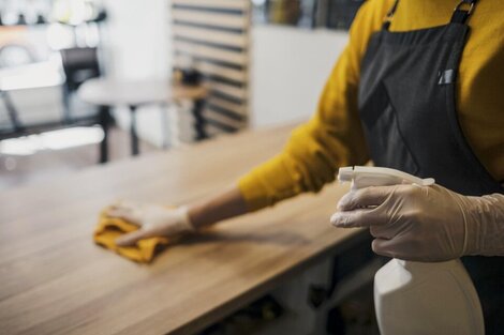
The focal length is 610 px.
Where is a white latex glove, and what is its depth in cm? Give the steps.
Pixel: (150, 221)
Opposite edges: (106, 213), (191, 223)
Span in the image = sqrt((191 - 106)^2 + (223 - 213)^2) = 86 px
Physical span ≈ 17.0 cm
Depth = focal length * physical span / span in the image = 610 * 17.0 / 86 = 120.6 cm
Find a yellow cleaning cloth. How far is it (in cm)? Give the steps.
Pixel: (127, 252)
Opposite edges: (97, 227), (157, 253)
Span in the image = sqrt((157 - 97)^2 + (253 - 227)^2) = 65 px
Physical span ≈ 13.0 cm
Depth = focal length * physical span / span in the image = 610 * 13.0 / 65 = 122.0 cm
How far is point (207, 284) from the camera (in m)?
1.146
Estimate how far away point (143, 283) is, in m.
1.147
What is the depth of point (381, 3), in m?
1.169
